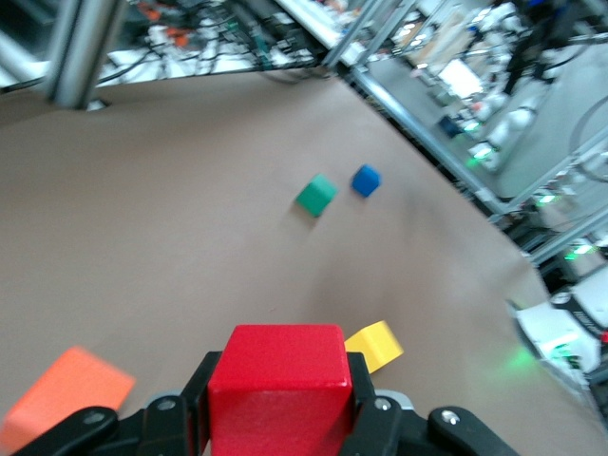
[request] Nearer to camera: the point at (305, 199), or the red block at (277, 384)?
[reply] The red block at (277, 384).
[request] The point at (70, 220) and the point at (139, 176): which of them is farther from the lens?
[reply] The point at (139, 176).
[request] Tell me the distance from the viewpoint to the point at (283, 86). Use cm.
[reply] 101.6 cm.
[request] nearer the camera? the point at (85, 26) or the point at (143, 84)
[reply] The point at (85, 26).
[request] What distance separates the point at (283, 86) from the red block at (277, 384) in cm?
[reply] 100.1 cm.
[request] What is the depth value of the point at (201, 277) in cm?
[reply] 41.8 cm.
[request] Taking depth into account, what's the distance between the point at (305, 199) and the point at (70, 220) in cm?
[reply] 37.1 cm.
